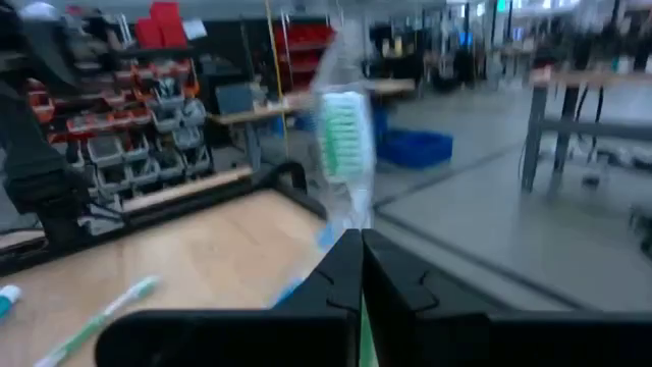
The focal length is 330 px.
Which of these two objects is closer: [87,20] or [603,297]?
[87,20]

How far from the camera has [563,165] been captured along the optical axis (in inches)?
104.53

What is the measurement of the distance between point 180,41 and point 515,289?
2.266 m

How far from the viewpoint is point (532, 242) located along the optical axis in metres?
1.824

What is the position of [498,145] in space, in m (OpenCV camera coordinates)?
(1.763, -0.408, 3.382)

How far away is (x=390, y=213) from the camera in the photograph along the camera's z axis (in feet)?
7.585

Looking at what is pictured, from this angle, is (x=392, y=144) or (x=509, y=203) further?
(x=392, y=144)

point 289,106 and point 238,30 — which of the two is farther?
point 238,30

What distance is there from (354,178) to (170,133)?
219.3cm

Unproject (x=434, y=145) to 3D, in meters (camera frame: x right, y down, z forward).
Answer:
(0.986, -0.365, 3.040)

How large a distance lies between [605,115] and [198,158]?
3002mm

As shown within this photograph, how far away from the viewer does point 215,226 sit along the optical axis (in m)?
0.579

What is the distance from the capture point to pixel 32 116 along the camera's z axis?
488 millimetres

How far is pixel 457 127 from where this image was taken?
411.3cm

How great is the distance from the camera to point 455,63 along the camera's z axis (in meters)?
5.375

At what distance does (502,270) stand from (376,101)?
6.775 ft

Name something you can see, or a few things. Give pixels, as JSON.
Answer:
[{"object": "clear wrapper", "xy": [342, 129]}]

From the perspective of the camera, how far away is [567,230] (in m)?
1.892
